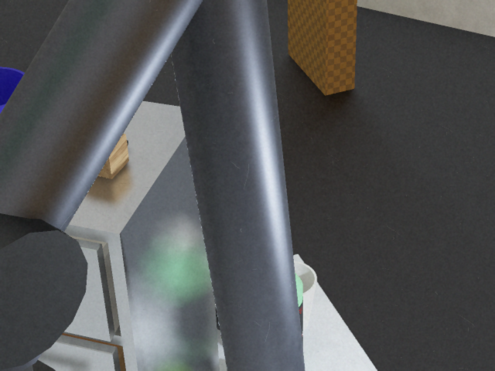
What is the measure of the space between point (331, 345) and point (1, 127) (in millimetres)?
890

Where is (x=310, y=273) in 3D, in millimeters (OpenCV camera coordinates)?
(89, 125, 1481)

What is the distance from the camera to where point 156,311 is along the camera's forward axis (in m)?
1.135

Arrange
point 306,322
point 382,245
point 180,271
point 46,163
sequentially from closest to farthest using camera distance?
1. point 46,163
2. point 180,271
3. point 306,322
4. point 382,245

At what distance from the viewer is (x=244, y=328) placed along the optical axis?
928mm

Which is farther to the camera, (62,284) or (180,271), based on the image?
(180,271)

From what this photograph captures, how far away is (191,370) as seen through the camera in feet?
4.236

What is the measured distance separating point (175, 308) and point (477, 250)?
1.643 meters

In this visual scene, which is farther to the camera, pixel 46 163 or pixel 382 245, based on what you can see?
pixel 382 245

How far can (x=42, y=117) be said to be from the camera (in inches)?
25.93

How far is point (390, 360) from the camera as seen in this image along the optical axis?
7.840 feet

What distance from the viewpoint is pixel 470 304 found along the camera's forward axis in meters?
2.529

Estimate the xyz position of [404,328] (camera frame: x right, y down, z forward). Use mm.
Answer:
(370, 337, 2471)

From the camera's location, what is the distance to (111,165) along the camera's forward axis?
3.491ft

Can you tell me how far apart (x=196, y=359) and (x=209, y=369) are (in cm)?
6.8

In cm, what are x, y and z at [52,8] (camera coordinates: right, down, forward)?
(-72.1, -65.3, 388.5)

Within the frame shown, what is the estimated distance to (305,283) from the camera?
1496 millimetres

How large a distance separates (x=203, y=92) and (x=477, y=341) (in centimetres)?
180.9

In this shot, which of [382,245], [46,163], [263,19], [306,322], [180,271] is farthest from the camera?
[382,245]

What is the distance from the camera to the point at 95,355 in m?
1.098

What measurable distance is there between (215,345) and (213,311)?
0.058 meters

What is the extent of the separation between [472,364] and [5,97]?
5.114ft

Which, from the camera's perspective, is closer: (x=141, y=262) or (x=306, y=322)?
(x=141, y=262)
